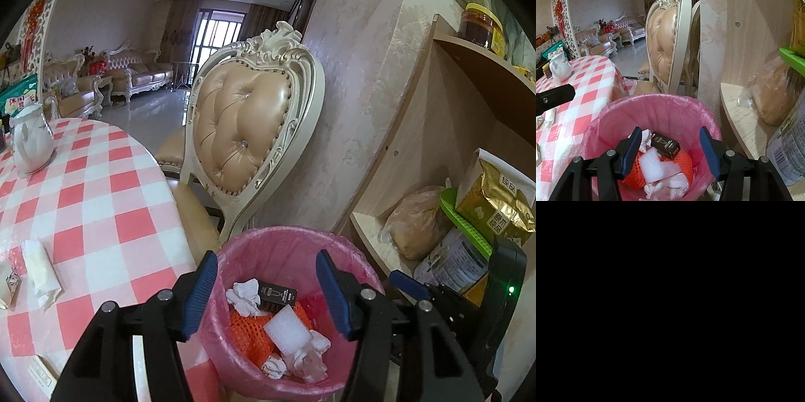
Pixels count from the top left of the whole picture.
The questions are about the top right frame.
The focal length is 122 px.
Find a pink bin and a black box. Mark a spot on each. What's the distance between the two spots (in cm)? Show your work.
Pink bin: pixel (650, 103), depth ≈ 27.8 cm
Black box: pixel (665, 145), depth ≈ 29.5 cm
Gap across the image ≈ 11.2 cm
Depth gap = 29.5 − 27.8 = 1.7 cm
Straight-line distance = √(gap across the image² + depth gap²) = √(11.2² + 1.7²) = 11.3 cm
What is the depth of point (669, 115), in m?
0.29
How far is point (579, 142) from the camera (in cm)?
19.0
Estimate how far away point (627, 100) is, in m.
0.26
